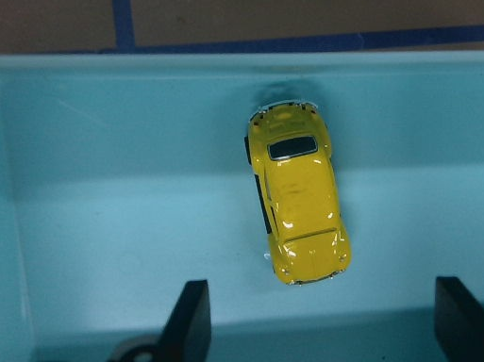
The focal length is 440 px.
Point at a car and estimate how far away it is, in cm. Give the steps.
Location: (289, 147)
Edges: (278, 103), (318, 280)
Size in the image = sqrt((318 - 278)^2 + (280 - 103)^2) = 181 px
Actual size: about 9.5 cm
Depth = focal length * actual size / size in the image = 440 * 9.5 / 181 = 23.1 cm
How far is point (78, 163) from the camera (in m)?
0.252
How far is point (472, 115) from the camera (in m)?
0.272
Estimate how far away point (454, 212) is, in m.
0.284
